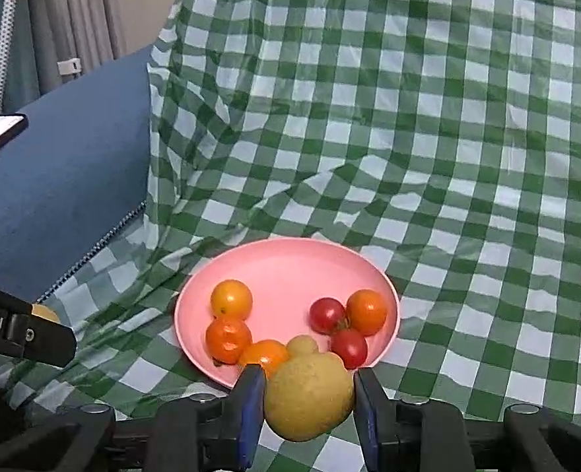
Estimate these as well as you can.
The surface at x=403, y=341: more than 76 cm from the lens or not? no
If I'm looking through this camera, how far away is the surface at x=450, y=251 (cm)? approx. 51.9 cm
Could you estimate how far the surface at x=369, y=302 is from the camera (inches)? approx. 16.4 in
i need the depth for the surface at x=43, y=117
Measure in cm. approx. 48.7 cm
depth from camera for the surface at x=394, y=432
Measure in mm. approx. 96 mm
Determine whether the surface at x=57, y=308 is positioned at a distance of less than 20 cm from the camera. no
